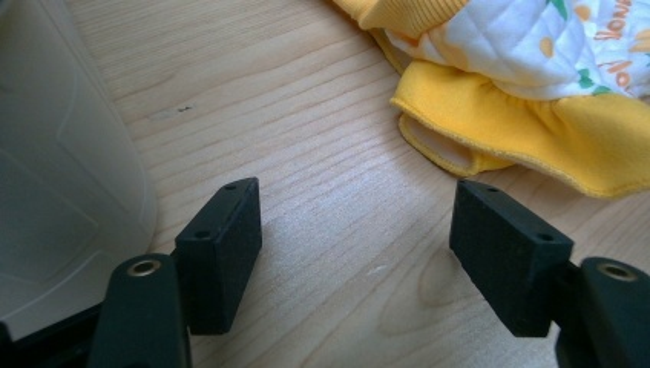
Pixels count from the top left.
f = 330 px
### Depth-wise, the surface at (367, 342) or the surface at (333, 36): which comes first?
The surface at (367, 342).

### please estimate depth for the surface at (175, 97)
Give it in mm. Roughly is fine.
Approximately 136 mm.

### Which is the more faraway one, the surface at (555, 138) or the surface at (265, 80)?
The surface at (265, 80).

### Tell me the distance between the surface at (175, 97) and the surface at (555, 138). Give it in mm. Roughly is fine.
Approximately 143 mm.

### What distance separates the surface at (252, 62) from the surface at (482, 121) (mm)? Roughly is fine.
Approximately 98 mm.

